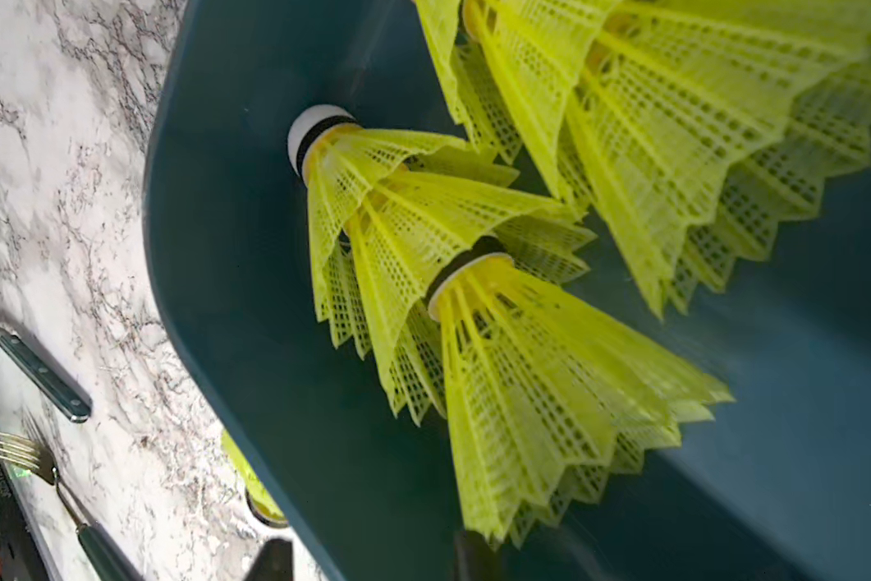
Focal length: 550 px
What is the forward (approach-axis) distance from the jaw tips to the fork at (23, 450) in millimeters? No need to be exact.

235 millimetres

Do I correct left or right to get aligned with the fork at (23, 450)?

Left

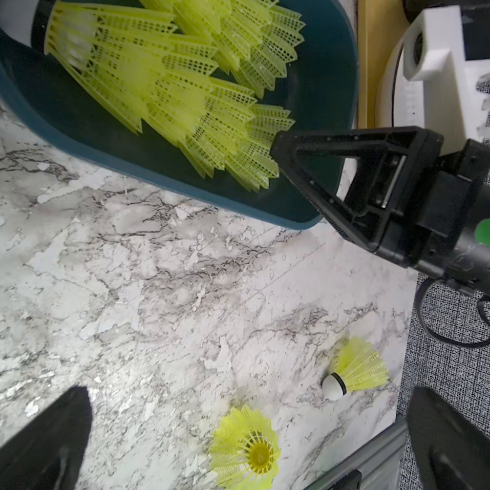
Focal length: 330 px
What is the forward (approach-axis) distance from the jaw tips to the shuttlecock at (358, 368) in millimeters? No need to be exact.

218 millimetres

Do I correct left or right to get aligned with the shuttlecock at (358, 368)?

Right

